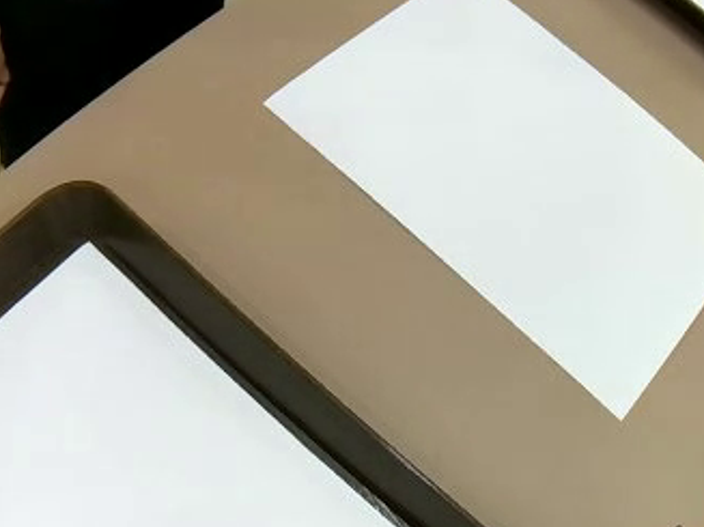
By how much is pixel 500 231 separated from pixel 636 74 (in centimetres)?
19.6

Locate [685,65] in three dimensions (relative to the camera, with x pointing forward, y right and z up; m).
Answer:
(0.576, 0.265, 0.164)

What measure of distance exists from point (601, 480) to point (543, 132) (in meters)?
0.237

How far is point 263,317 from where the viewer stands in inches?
16.86

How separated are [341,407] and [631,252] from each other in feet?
0.752

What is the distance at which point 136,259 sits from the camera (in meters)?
0.419

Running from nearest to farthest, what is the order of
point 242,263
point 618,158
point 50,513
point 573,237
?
point 50,513, point 242,263, point 573,237, point 618,158

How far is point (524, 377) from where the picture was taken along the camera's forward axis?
437 millimetres

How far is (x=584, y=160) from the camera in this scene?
0.514 m

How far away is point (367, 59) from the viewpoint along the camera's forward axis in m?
0.519

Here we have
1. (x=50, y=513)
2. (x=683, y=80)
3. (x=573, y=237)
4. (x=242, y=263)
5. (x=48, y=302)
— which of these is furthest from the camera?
(x=683, y=80)

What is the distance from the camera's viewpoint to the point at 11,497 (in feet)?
1.179

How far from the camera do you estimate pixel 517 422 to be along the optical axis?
1.395 feet

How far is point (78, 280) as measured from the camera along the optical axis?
41.5cm

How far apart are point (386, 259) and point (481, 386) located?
0.092 m

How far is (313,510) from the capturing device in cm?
38.2

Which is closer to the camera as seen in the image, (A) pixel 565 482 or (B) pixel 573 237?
(A) pixel 565 482

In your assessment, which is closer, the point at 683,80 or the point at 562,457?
the point at 562,457

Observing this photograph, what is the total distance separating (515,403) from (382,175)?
161 millimetres

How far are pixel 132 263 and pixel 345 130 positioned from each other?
0.160 m

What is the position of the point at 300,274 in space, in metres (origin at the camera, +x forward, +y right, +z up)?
(0.443, -0.029, -0.006)

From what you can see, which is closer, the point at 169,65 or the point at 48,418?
the point at 48,418

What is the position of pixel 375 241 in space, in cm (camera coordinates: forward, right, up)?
(45.9, 1.4, 1.3)
